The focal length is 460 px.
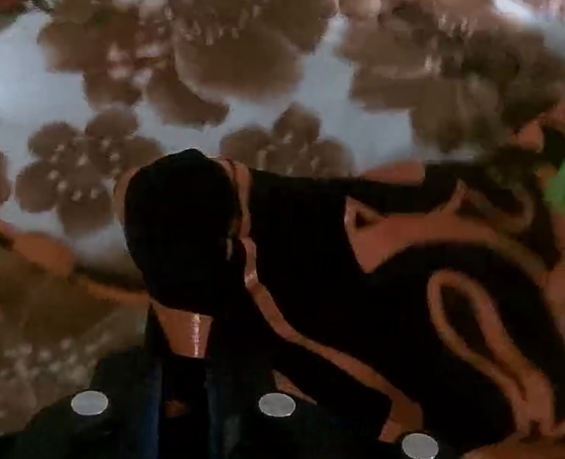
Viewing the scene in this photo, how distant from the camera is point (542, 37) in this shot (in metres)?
0.34

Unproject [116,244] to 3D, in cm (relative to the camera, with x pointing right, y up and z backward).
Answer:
(-8.4, -0.8, -22.7)

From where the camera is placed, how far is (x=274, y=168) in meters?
0.25

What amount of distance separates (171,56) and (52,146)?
94 mm

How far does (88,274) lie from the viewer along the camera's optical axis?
0.22 metres

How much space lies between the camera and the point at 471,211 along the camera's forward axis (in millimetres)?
177

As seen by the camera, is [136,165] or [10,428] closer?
[10,428]

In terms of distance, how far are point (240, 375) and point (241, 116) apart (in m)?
0.20

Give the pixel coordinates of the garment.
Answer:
[436,302]

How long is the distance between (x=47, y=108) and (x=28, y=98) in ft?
0.05

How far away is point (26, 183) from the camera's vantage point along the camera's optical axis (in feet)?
0.76

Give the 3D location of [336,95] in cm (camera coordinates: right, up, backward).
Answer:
(3.6, 8.1, -28.0)

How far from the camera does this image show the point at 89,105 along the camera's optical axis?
0.25 meters

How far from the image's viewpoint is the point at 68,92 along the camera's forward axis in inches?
9.98

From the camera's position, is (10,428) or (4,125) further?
(4,125)

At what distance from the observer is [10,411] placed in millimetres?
185

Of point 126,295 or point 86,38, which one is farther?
point 86,38

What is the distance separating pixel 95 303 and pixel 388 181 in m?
0.15
